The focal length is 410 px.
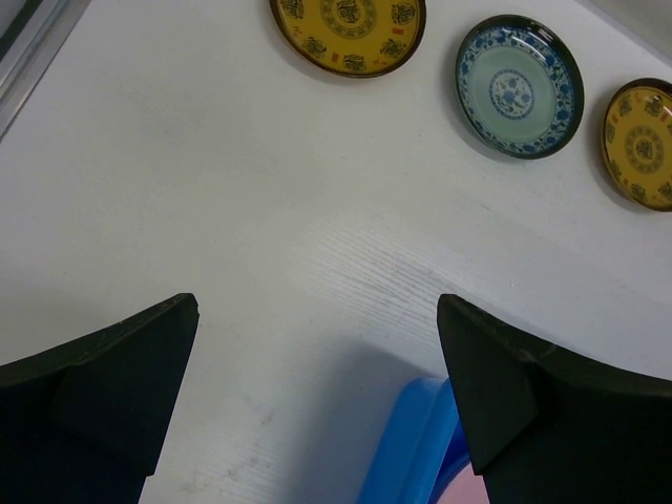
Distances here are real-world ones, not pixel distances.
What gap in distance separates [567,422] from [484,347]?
0.04 metres

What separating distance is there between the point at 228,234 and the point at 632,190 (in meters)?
0.43

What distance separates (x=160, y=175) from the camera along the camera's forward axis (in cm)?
33.6

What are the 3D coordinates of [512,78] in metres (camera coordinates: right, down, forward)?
(0.181, -0.187, 0.424)

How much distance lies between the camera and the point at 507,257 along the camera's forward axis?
40.8 centimetres

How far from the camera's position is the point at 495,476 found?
0.10 meters

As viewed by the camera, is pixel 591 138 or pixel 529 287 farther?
pixel 591 138

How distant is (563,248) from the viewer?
425 millimetres

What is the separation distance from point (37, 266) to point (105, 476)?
0.29m

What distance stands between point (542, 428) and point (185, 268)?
306 mm

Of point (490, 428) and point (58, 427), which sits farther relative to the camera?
point (490, 428)

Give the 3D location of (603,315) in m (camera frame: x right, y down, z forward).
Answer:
(0.279, 0.061, 0.429)

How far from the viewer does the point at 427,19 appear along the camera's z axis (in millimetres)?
409

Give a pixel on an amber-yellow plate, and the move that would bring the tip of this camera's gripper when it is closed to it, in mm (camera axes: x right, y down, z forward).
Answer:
(349, 32), offset (16, -229, 235)

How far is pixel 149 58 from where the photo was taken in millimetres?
342

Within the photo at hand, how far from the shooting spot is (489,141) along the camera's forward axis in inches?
15.71

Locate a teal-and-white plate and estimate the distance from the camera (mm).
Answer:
(519, 84), 425 mm

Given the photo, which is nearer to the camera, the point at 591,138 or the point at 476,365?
the point at 476,365

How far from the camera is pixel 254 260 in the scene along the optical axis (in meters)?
0.35
